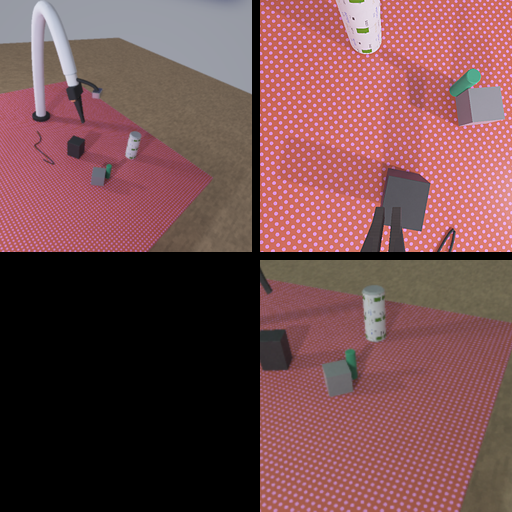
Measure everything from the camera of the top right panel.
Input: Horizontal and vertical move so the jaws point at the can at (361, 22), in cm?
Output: 4.2 cm to the left, then 16.8 cm up
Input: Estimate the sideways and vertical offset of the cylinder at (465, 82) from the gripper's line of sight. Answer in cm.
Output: 9.9 cm to the right, then 9.6 cm up
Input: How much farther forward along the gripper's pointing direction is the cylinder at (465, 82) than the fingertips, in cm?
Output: 15.4 cm
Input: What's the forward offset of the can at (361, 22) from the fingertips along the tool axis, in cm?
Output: 13.9 cm
